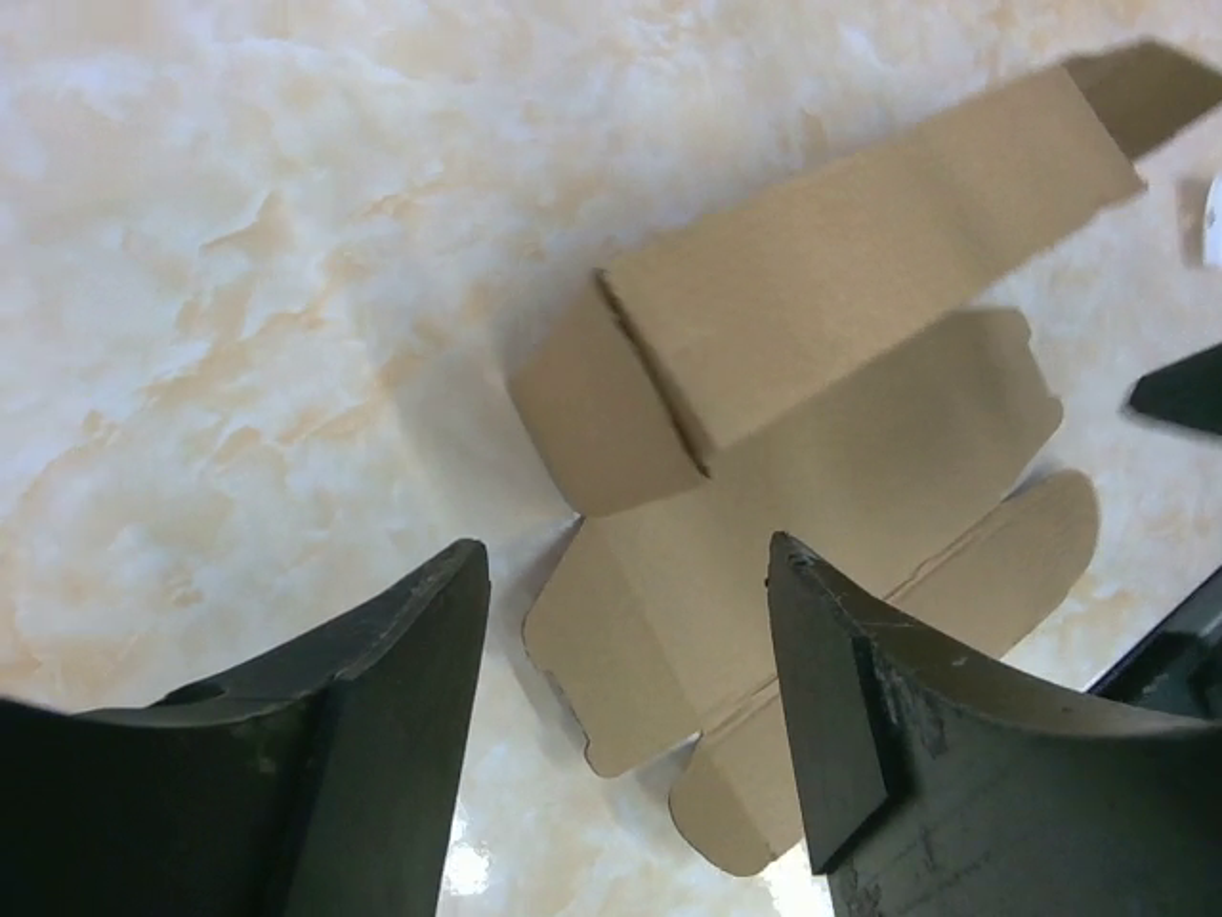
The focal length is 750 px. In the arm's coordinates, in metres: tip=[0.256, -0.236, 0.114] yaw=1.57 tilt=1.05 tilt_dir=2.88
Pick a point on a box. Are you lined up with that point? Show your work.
Box: at (766, 371)
Where the gripper would land if it went straight down: (503, 556)
Gap right in the image ≈ 0.035 m
Gap up in the image ≈ 0.041 m
Image right, in the arm's axes = (cos(yaw), sin(yaw)) = (cos(1.57), sin(1.57)) = (0.001, 1.000)
Image up, in the arm's axes = (-sin(yaw), cos(yaw)) = (-1.000, 0.001)
Move = gap right · image right + gap up · image up = 0.035 · (0.001, 1.000) + 0.041 · (-1.000, 0.001) = (-0.041, 0.035) m
New position = tip + move = (0.256, -0.236) + (-0.041, 0.035) = (0.215, -0.201) m
Distance to move = √((-0.041)² + 0.035²) = 0.054 m
Lined up (within 0.02 m)? 0.054 ≥ 0.02, so no
